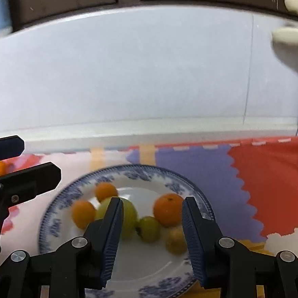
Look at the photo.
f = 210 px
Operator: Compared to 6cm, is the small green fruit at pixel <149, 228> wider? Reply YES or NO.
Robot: NO
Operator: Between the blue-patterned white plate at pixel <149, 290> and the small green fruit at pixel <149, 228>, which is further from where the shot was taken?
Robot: the small green fruit
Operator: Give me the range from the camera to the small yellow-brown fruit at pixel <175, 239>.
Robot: 20.8cm
